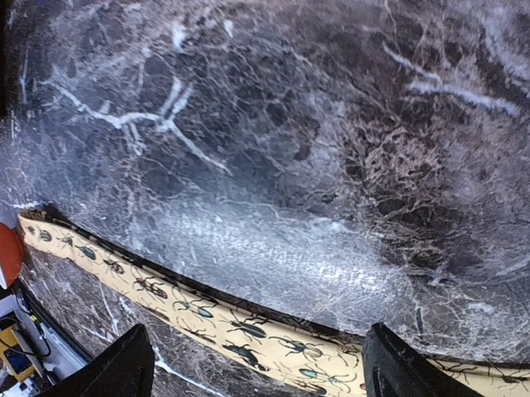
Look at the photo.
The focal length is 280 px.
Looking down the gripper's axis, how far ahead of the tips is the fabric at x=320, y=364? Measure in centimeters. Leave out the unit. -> 1.9
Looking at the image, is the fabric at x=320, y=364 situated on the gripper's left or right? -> right
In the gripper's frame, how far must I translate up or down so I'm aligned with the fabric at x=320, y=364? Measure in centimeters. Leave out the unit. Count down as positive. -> 5.0
